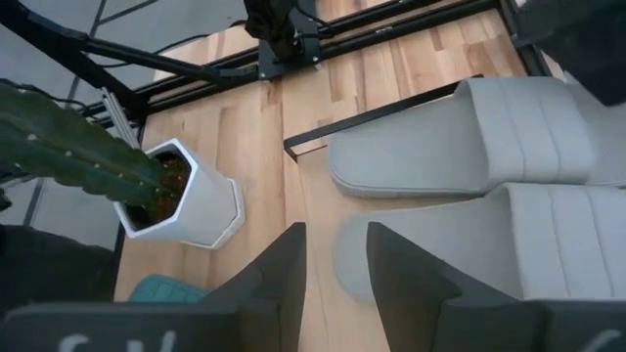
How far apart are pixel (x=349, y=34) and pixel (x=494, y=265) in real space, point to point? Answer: 51 centimeters.
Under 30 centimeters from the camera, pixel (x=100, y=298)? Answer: No.
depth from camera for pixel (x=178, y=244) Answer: 56 centimeters.
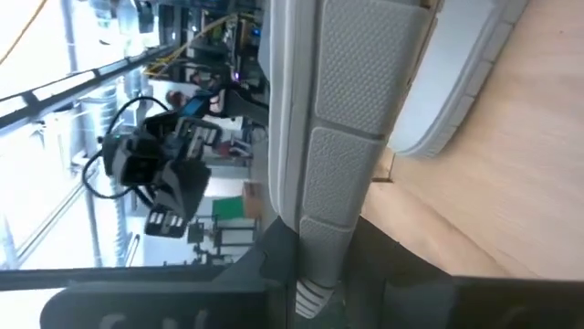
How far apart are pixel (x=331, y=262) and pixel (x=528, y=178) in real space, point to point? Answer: 18 centimeters.
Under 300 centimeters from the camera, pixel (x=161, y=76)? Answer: No.
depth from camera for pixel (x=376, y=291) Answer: 7 centimeters.
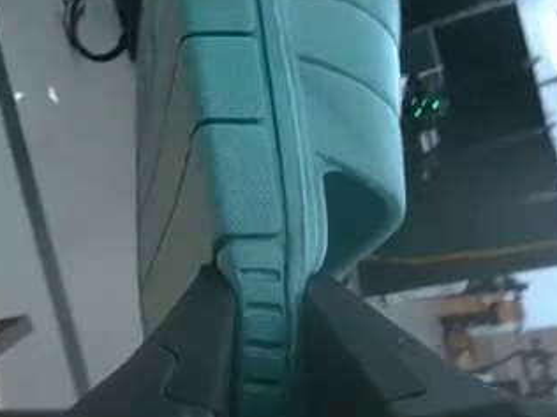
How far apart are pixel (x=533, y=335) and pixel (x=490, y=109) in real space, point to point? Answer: 146 centimeters.
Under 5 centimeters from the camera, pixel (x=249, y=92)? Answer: No.
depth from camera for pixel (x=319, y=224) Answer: 10 centimeters.
